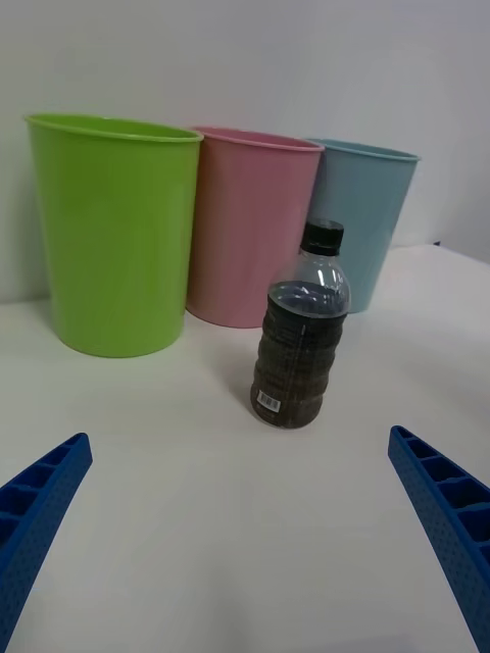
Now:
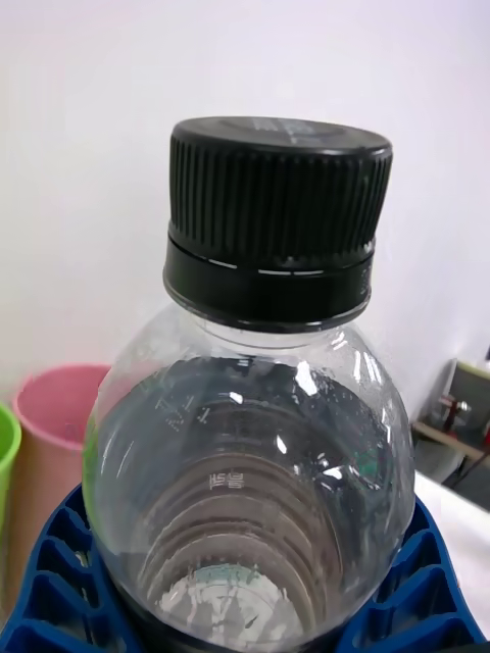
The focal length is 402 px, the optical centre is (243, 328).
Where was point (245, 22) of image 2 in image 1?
out of view
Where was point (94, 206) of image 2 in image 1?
out of view
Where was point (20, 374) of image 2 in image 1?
hidden
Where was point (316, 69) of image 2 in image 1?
out of view
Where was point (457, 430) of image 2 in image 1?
out of view
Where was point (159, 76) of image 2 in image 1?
out of view
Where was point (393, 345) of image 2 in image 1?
out of view
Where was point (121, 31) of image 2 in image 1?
out of view
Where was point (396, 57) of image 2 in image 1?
out of view
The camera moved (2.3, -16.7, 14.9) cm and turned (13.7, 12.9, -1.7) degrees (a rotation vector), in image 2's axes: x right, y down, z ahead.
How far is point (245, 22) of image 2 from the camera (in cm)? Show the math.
Same point in image 1: out of view, so can't triangulate
Depth ≈ 43.3 cm
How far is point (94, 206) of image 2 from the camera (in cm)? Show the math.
Same point in image 1: out of view, so can't triangulate
Depth ≈ 38.1 cm
